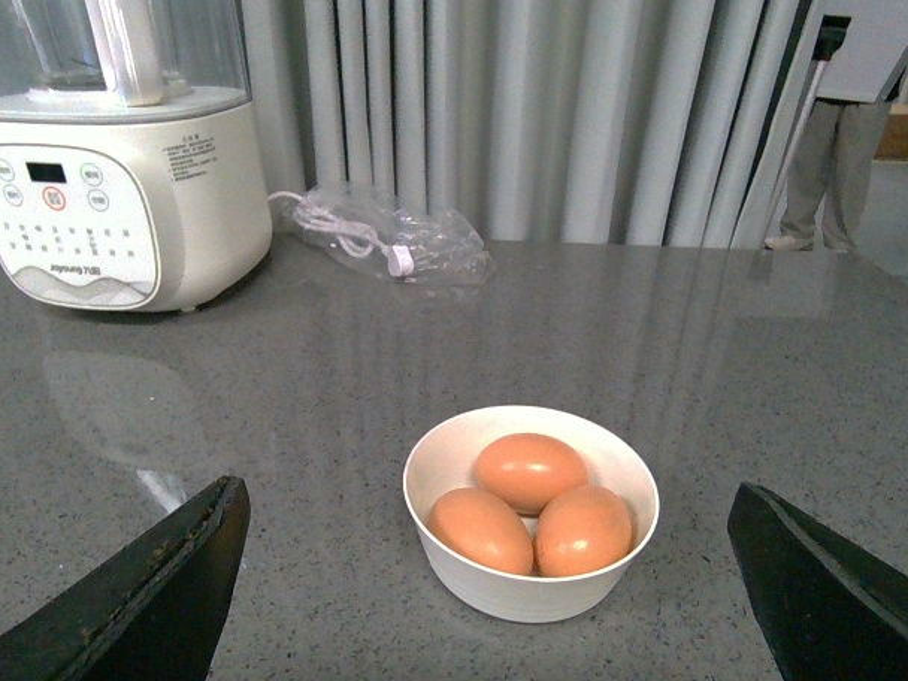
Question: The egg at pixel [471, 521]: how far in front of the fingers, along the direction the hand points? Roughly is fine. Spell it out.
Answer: Twelve centimetres

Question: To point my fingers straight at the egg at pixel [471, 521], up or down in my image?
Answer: Down

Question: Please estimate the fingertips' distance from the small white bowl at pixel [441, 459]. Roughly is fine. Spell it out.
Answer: Twenty-one centimetres

